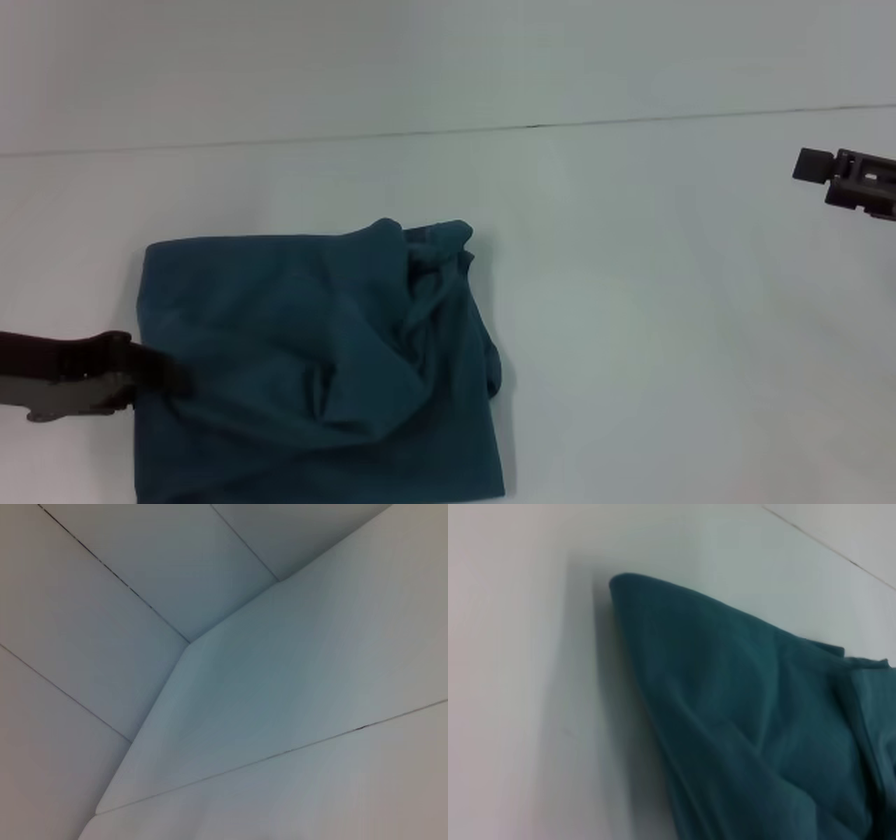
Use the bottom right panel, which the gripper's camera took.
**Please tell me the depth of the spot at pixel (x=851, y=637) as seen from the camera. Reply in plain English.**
The z-distance from the camera to the spot at pixel (x=851, y=637) is 42.6cm.

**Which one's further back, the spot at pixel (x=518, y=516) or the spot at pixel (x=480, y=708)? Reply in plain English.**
When the spot at pixel (x=518, y=516) and the spot at pixel (x=480, y=708) are compared by camera distance, the farther is the spot at pixel (x=518, y=516).

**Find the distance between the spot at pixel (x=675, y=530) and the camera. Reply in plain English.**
From the viewpoint of this photo, the spot at pixel (x=675, y=530) is 30.3cm away.

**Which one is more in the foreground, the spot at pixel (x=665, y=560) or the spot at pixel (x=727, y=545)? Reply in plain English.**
Between the spot at pixel (x=727, y=545) and the spot at pixel (x=665, y=560), the nearer to the camera turns out to be the spot at pixel (x=665, y=560).

